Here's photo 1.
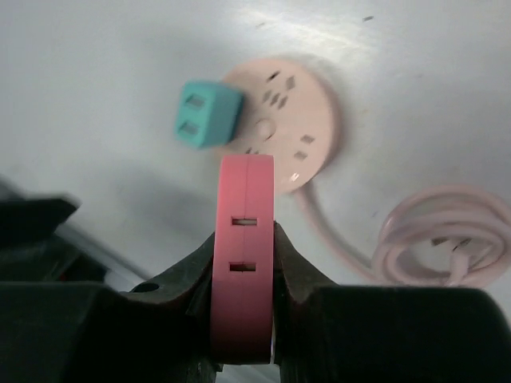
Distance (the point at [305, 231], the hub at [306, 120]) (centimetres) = 10
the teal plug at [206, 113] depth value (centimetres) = 19
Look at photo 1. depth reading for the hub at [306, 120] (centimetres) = 21
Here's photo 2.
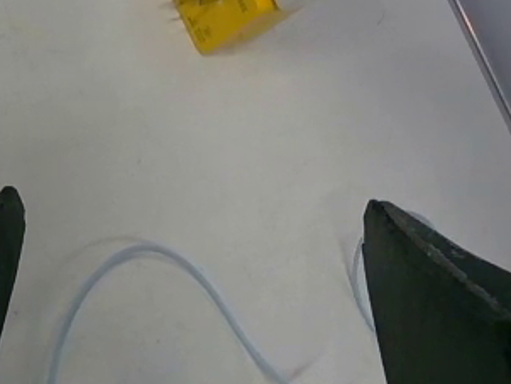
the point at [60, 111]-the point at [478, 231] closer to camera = point at [60, 111]
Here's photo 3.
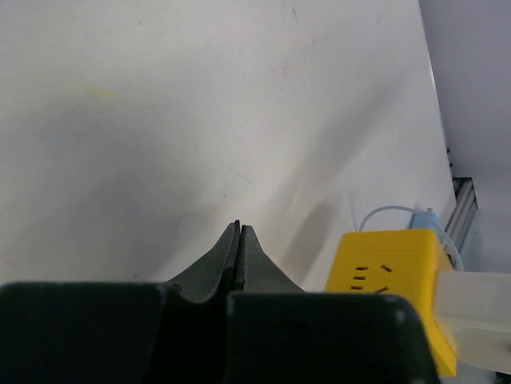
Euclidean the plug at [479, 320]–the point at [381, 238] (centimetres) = 6
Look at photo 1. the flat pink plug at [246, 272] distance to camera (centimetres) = 8
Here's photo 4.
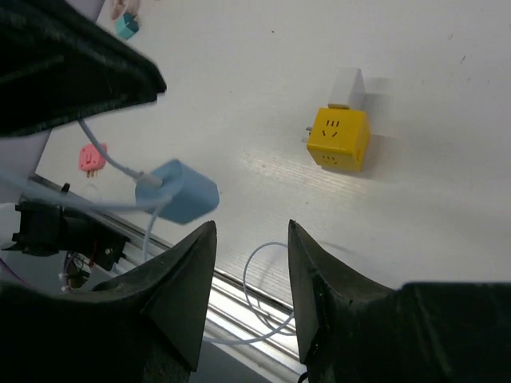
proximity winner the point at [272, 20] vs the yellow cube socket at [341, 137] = yellow cube socket at [341, 137]
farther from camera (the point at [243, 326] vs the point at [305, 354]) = point at [243, 326]
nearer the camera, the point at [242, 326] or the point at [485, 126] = point at [485, 126]
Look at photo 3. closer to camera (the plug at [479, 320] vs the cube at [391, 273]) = plug
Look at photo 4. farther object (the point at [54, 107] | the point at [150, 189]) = point at [150, 189]
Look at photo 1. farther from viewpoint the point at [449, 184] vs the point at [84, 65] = point at [84, 65]
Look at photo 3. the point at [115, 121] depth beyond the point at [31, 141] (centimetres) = 2
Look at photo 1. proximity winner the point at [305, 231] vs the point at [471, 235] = point at [471, 235]
